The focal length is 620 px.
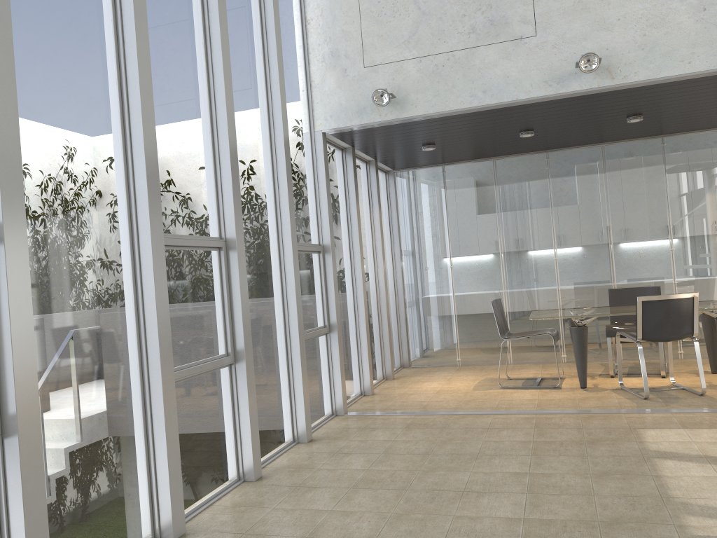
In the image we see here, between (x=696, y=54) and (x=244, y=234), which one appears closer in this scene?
(x=244, y=234)

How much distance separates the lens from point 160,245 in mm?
3319

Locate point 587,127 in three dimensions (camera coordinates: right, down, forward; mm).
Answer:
(2459, -1518, 6679)

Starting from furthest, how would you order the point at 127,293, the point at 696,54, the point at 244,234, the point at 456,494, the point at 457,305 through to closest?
the point at 457,305 → the point at 696,54 → the point at 244,234 → the point at 456,494 → the point at 127,293

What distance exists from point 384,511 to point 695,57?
13.8ft

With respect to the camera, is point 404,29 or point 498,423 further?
point 404,29

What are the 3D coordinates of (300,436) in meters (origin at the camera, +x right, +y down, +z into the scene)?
(-0.46, 1.34, 4.99)

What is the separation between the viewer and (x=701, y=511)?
308 centimetres

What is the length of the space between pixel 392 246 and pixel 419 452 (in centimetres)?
434

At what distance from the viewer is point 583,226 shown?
7777 millimetres

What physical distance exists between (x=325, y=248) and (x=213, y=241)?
1980 mm

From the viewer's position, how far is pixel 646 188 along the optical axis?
7.55m

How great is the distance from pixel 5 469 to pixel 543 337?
667 cm

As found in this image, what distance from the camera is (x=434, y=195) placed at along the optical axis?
328 inches

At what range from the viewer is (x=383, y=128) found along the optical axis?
597 centimetres

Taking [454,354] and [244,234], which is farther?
[454,354]

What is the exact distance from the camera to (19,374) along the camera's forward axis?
7.85 ft

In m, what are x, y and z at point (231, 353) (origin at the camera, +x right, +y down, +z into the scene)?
(-0.84, 0.56, 4.10)

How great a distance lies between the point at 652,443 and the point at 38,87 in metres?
4.24

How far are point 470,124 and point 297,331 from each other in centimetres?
272

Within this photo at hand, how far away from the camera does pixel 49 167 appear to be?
2.77 meters

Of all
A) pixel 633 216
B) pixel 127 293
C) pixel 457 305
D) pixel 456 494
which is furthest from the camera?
pixel 457 305

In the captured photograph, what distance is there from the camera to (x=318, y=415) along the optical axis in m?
5.54
